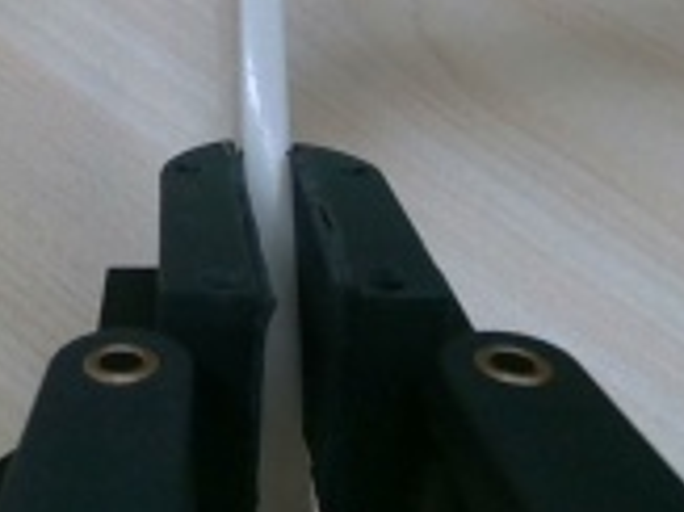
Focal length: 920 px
**In the actual world, pixel x=526, y=480 is how far from pixel x=73, y=35, in centimeters? Format: JSON**
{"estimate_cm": 14.9}

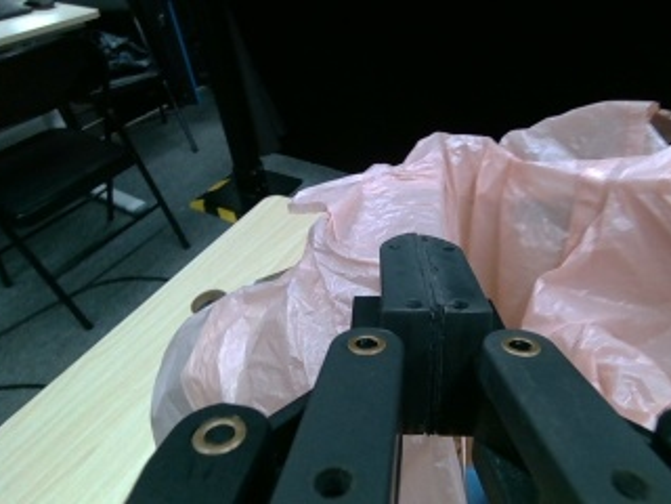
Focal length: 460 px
**In the actual world, pixel x=24, y=43 is how far from pixel x=57, y=124, in centimeters? Format: JSON**
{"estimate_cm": 46.0}

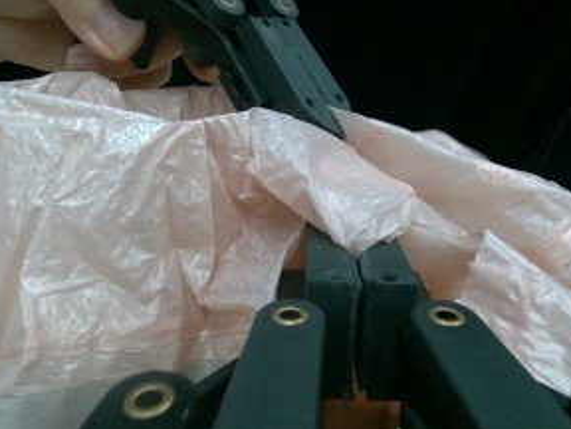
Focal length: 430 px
**In the actual world, pixel x=86, y=28 is how far from pixel x=371, y=110, in centimeters? Format: JSON**
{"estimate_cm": 148.6}

